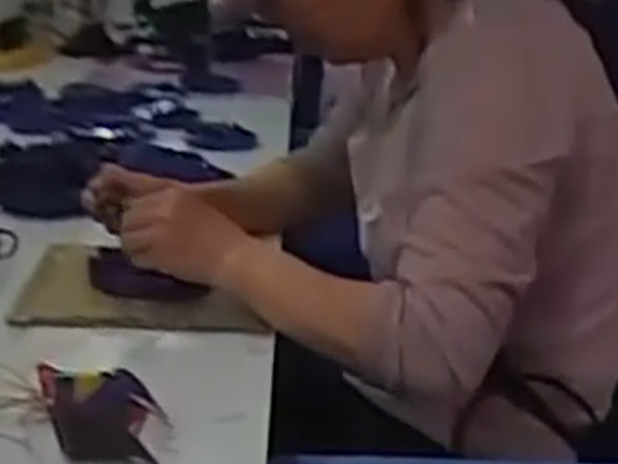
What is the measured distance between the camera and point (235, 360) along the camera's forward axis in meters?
0.957

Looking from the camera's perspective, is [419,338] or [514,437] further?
[514,437]

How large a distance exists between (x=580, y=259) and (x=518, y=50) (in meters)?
0.190

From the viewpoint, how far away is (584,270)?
3.296ft

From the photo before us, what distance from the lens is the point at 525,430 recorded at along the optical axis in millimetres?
1029

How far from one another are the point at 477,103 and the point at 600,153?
4.70 inches

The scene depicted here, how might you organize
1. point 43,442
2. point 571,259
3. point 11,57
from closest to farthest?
point 43,442 → point 571,259 → point 11,57

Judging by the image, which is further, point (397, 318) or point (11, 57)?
point (11, 57)

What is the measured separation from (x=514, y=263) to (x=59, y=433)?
38.0cm

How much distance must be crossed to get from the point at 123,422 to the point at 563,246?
17.06 inches

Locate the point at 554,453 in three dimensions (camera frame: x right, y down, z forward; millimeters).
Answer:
(222, 200, 1028)

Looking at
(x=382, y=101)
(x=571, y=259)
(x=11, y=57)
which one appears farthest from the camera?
(x=11, y=57)

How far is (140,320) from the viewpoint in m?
0.997

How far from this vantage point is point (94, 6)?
2.452 meters

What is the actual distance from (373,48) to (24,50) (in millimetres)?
1128

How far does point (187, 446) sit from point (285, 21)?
450 mm

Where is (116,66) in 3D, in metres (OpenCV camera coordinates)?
(-0.373, -0.320, 2.259)

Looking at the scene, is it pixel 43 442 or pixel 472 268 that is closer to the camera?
pixel 43 442

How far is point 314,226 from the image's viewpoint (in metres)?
1.190

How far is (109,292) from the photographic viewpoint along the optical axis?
1037 mm

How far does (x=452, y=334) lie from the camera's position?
3.002 feet

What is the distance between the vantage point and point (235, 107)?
1968 mm

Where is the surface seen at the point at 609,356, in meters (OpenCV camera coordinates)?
(0.275, 0.114, 1.040)
